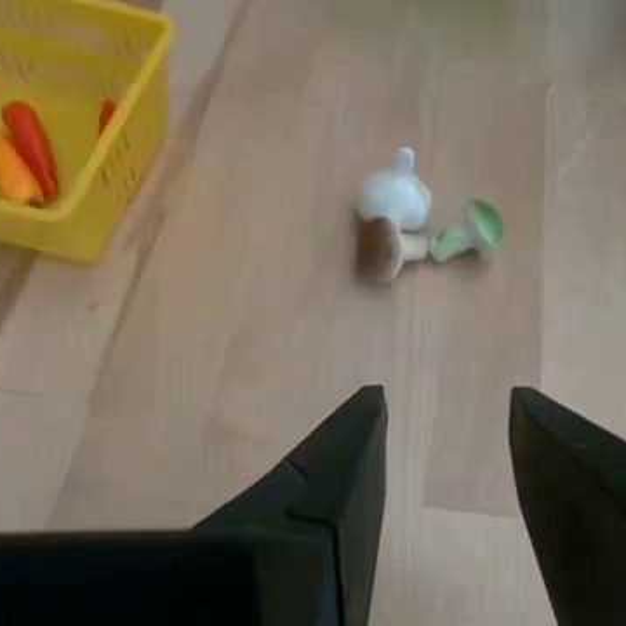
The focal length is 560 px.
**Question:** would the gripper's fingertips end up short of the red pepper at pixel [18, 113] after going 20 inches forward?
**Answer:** No

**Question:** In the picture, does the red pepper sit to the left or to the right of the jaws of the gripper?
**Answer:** left

